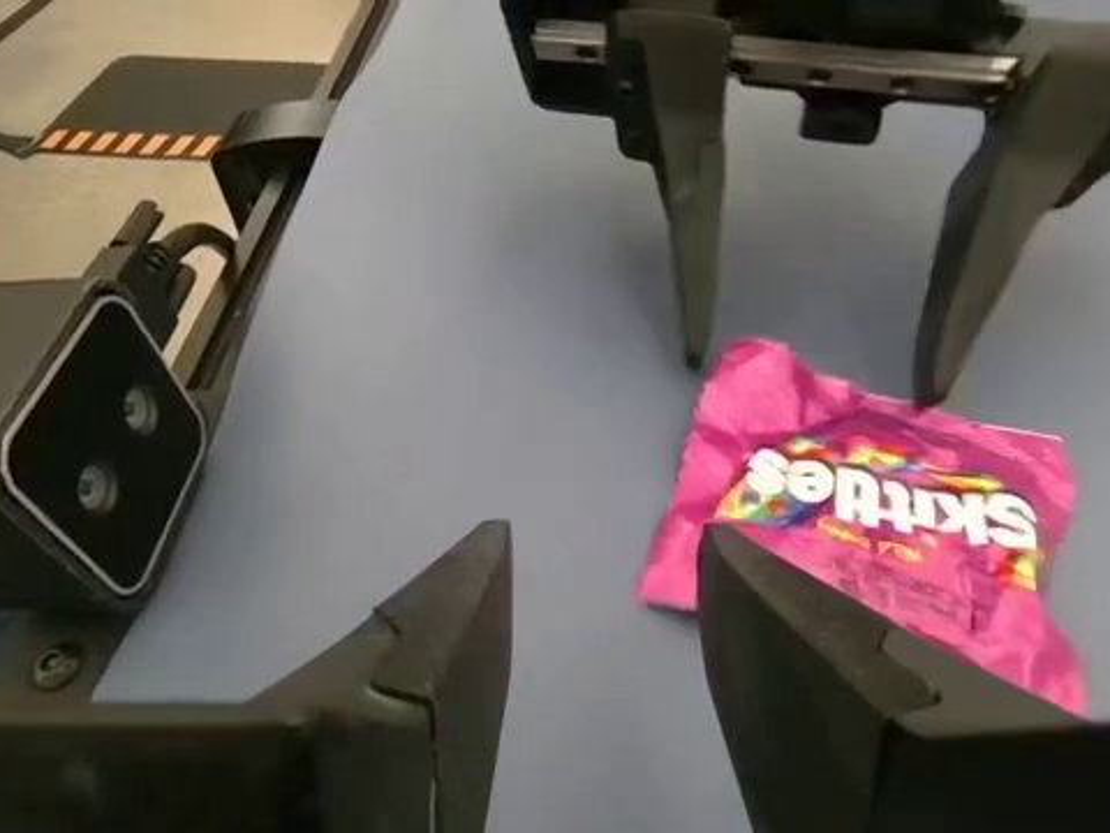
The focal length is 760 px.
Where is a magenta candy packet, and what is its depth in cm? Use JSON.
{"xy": [909, 500], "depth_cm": 15.3}
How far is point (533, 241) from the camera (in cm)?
21.9
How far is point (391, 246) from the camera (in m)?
0.217
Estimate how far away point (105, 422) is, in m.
0.131
